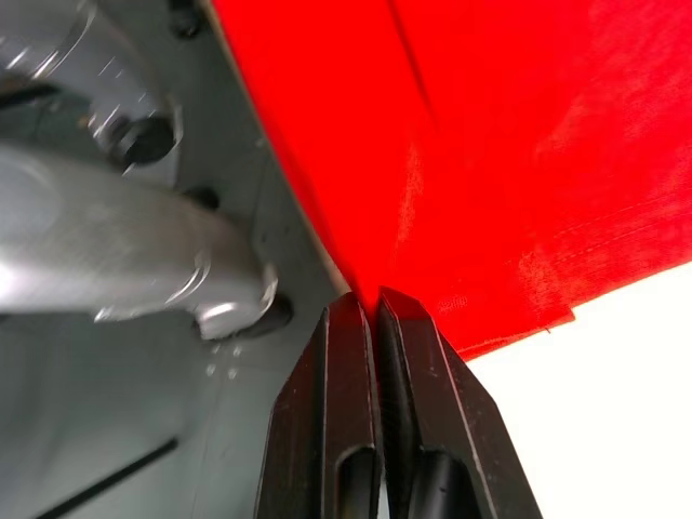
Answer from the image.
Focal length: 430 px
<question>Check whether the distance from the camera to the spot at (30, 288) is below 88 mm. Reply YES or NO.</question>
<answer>NO</answer>
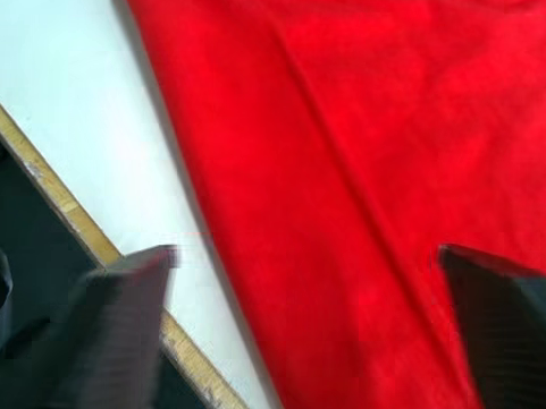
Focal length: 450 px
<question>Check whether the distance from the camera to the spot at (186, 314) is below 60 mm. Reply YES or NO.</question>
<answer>NO</answer>
